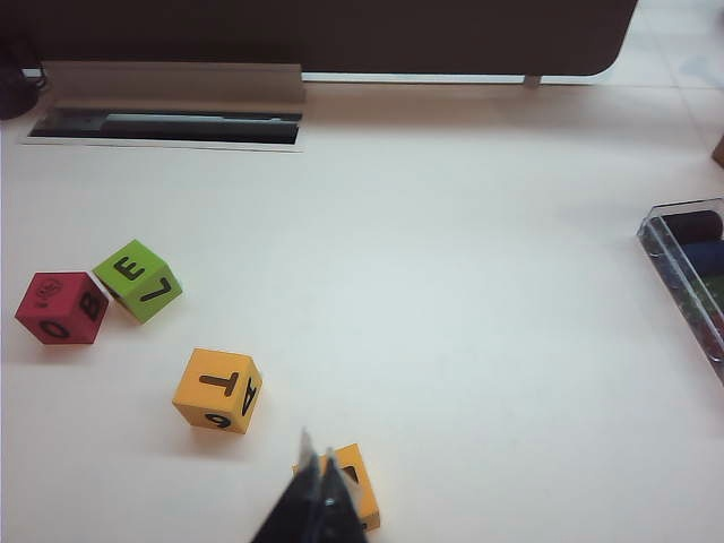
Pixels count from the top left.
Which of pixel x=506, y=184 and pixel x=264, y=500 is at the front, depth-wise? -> pixel x=264, y=500
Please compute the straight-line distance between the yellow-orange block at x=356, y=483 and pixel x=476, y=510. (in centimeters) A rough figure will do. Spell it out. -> ten centimetres
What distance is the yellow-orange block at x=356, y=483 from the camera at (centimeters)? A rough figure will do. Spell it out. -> thirty-seven centimetres
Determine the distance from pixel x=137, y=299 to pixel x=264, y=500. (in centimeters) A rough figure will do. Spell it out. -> twenty-two centimetres
